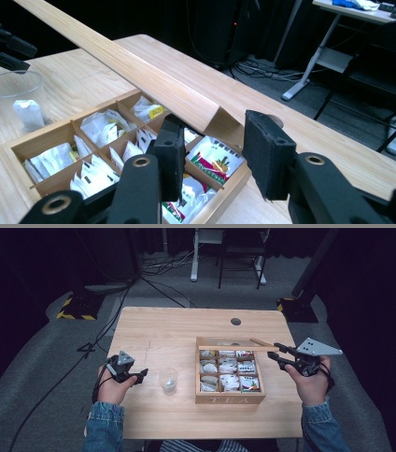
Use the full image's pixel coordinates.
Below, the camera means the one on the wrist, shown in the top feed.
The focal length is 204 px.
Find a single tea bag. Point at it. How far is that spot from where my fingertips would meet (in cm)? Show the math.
Where the fingertips would meet: pixel (213, 124), depth ~ 11.2 cm
Single tea bag: pixel (28, 114), depth ~ 31.6 cm
Ahead = object depth - fingertip depth = 31.6 - 11.2 = 20.4 cm
Right of the fingertips ~ -27.4 cm
Down from the fingertips ~ -0.3 cm
Distance = sqrt(ahead**2 + right**2 + down**2) = sqrt(20.4**2 + (-27.4)**2 + (-0.3)**2) = 34.2 cm
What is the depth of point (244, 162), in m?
0.264
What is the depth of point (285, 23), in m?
1.918
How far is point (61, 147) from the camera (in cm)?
27.2
